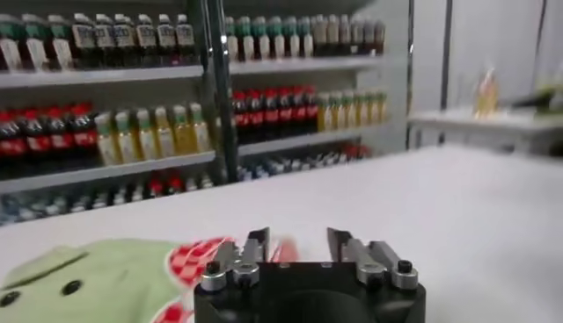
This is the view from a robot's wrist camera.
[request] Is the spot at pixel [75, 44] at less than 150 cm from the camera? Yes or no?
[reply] yes
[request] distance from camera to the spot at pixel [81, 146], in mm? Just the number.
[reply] 1086
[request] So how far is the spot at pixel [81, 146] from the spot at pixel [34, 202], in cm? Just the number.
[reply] 33
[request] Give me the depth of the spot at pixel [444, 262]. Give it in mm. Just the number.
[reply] 309
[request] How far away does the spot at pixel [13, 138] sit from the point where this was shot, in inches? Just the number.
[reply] 40
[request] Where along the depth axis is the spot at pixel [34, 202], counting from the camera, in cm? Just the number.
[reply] 116
